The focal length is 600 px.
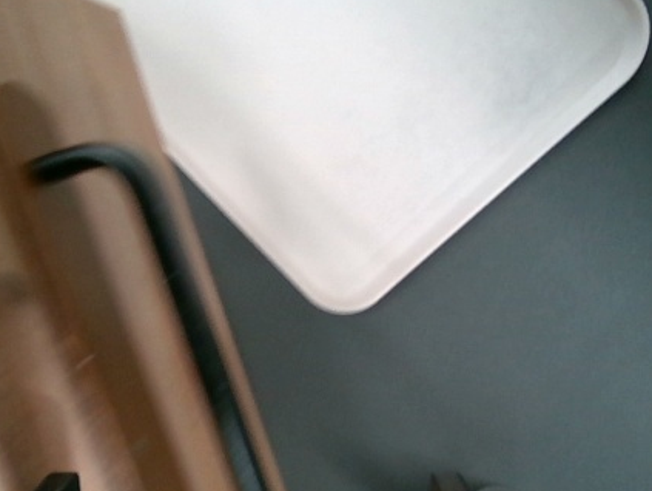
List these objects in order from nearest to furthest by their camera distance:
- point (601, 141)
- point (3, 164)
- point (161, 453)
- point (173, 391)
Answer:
point (3, 164) → point (161, 453) → point (173, 391) → point (601, 141)

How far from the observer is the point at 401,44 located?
0.387 m

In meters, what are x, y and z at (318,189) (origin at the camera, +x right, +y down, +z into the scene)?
(-0.006, -0.038, 0.414)

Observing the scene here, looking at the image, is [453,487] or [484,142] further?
[484,142]

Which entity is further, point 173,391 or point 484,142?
point 484,142

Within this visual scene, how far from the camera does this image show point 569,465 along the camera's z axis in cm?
43.6

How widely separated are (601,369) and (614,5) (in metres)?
0.233

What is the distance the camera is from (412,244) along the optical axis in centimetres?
41.4

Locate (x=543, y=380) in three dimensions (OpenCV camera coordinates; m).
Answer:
(0.153, 0.096, 0.424)

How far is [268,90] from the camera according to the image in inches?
15.90

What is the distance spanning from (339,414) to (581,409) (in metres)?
0.173

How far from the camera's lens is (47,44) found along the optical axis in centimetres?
22.4

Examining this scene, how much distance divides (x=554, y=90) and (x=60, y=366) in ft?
1.088

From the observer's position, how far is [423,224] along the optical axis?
0.410m

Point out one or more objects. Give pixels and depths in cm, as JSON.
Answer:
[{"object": "glaring tray", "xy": [403, 81], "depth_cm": 39.2}, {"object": "blurred drawer", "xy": [19, 342], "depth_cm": 15.8}]

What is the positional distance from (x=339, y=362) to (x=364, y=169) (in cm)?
14.4

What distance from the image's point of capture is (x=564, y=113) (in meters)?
0.383

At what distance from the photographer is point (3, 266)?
0.160 meters
